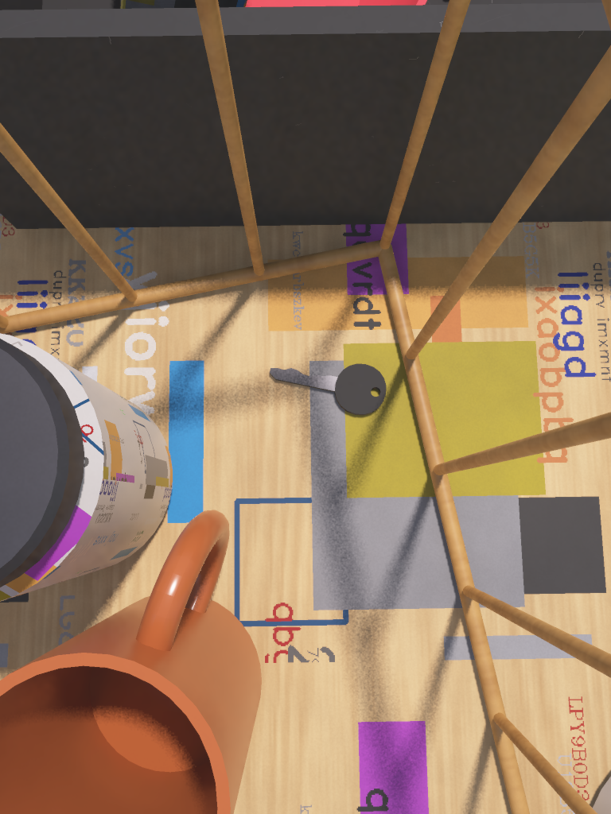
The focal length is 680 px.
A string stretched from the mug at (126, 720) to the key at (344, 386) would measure 15.6cm.
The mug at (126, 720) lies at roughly 26.1cm from the camera.
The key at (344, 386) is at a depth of 28.0cm.
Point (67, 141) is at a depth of 22.3cm.
